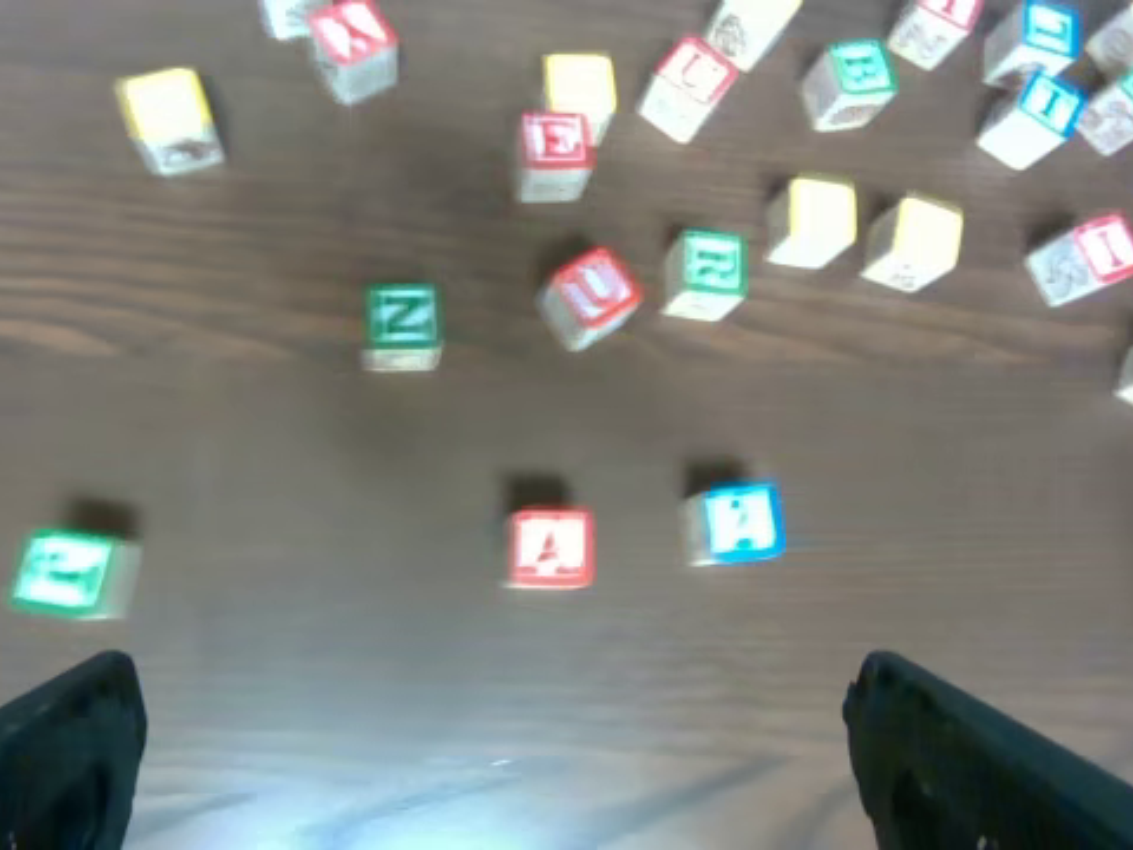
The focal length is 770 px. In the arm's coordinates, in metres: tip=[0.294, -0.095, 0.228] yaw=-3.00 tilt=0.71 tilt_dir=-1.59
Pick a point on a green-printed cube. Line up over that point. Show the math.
Green-printed cube: pixel (402, 350)
Going straight down, the gripper lands at: (408, 641)
Error right in the image ≈ -0.008 m
Error up in the image ≈ 0.117 m
Image right, in the arm's axes = (cos(yaw), sin(yaw)) = (cos(-3.00), sin(-3.00)) = (-0.990, -0.141)
Image up, in the arm's axes = (-sin(yaw), cos(yaw)) = (0.141, -0.990)
Move = error right × image right + error up × image up = -0.008 × (-0.990, -0.141) + 0.117 × (0.141, -0.990) = (0.024, -0.115) m
New position = tip + move = (0.294, -0.095) + (0.024, -0.115) = (0.318, -0.210) m
Length of the move = √(0.024² + (-0.115)²) = 0.117 m
Lined up before the move (within 0.02 m)? 0.117 ≥ 0.02, so no
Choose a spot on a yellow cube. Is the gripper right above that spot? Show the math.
Yellow cube: pixel (581, 72)
Going straight down, the gripper lands at: (408, 641)
Error right in the image ≈ 0.069 m
Error up in the image ≈ 0.255 m
Image right, in the arm's axes = (cos(yaw), sin(yaw)) = (cos(-3.00), sin(-3.00)) = (-0.990, -0.141)
Image up, in the arm's axes = (-sin(yaw), cos(yaw)) = (0.141, -0.990)
Move = error right × image right + error up × image up = 0.069 × (-0.990, -0.141) + 0.255 × (0.141, -0.990) = (-0.032, -0.262) m
New position = tip + move = (0.294, -0.095) + (-0.032, -0.262) = (0.262, -0.357) m
Length of the move = √((-0.032)² + (-0.262)²) = 0.264 m
Lined up (within 0.02 m)? 0.264 ≥ 0.02, so no
